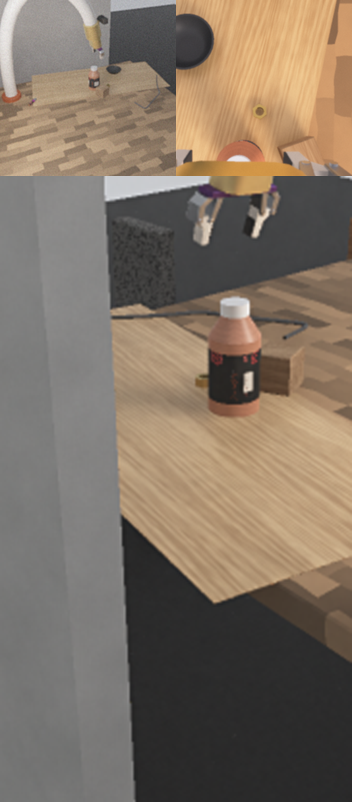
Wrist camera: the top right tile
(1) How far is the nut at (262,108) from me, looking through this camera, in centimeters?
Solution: about 32.2cm
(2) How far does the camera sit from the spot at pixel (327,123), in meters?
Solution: about 0.332m
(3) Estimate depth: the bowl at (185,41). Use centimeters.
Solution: about 34.5cm
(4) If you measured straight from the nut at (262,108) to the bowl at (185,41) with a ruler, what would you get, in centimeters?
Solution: about 16.1cm
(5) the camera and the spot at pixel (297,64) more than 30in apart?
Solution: no
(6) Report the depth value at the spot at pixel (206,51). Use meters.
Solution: about 0.335m
